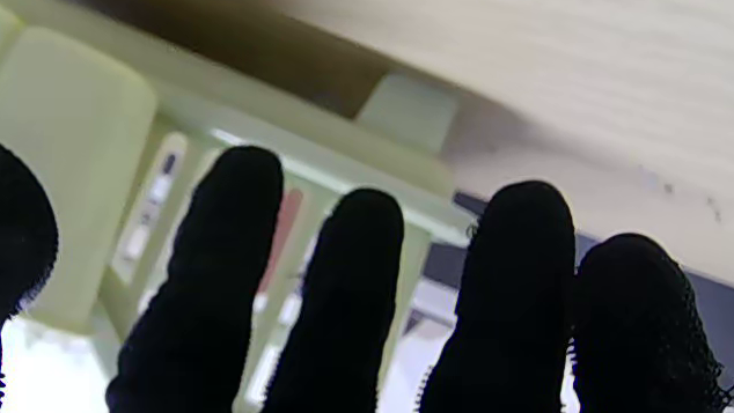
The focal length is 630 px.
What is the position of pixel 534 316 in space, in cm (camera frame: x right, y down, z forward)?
(3.0, 2.0, 12.4)

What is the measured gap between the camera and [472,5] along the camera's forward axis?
0.22m

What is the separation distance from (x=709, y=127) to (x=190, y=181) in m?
0.20

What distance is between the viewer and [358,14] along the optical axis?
259mm

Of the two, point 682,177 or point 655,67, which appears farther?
point 682,177

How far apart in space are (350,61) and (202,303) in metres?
0.23

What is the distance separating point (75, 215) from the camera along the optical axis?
0.23 m

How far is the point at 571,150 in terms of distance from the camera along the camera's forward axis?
1.118 feet

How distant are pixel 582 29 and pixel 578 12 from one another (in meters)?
0.01

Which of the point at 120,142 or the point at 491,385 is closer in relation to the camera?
the point at 491,385

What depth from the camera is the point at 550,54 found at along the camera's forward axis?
233 millimetres

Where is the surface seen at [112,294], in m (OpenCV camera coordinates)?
(-0.113, 0.039, 0.267)

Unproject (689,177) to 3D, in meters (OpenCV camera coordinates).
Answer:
(0.142, -0.013, 0.314)

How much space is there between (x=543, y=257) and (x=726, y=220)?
276 millimetres

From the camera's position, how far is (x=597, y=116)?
27.7 cm

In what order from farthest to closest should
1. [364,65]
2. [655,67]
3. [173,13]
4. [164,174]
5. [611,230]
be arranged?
[611,230]
[173,13]
[364,65]
[164,174]
[655,67]

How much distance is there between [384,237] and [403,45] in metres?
0.15

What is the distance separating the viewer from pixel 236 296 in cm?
12.7

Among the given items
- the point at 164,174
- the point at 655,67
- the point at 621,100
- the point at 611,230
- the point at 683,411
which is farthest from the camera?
the point at 611,230

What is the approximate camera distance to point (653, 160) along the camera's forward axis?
1.002ft

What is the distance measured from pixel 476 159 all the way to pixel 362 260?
313 millimetres

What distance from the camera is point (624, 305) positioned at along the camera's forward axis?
0.12 metres
